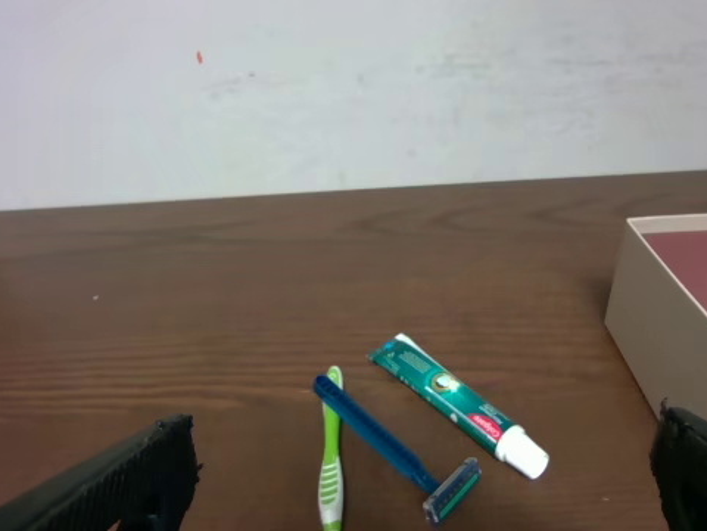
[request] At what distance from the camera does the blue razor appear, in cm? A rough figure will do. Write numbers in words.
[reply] Twenty-five centimetres.
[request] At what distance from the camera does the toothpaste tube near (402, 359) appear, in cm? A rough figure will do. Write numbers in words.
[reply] Thirty-three centimetres.
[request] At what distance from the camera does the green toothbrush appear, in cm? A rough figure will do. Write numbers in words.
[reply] Twenty-five centimetres.
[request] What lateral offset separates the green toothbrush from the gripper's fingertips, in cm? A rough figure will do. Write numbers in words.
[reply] Left four centimetres.
